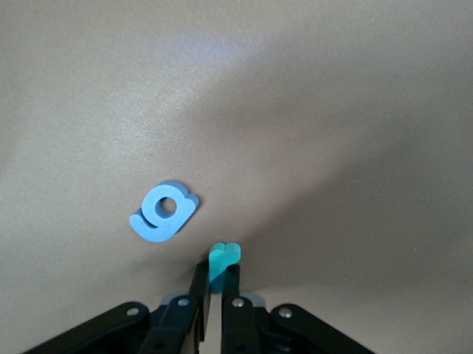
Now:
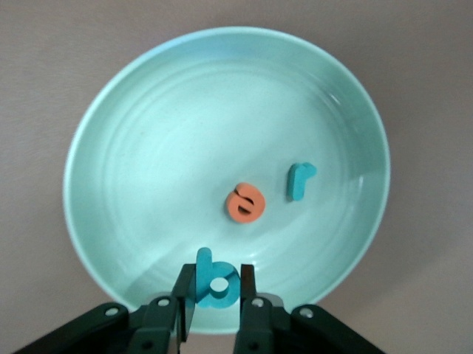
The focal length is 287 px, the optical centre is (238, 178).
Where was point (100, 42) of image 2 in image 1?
out of view
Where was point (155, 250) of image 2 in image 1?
out of view
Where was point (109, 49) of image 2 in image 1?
out of view
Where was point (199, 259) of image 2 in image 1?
moved
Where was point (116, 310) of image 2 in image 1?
on the gripper
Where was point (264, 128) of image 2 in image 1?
out of view
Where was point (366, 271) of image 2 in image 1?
out of view
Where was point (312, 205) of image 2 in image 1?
out of view
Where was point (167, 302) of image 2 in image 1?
on the gripper
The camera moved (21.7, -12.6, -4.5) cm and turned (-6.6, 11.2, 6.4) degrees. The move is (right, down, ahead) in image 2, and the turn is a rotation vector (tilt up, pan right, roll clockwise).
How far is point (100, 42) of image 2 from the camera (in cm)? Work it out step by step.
Match in image 1: out of view, so can't triangulate
Estimated depth ≈ 15.8 cm
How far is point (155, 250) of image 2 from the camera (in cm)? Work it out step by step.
Match in image 1: out of view, so can't triangulate
Estimated depth ≈ 19.6 cm
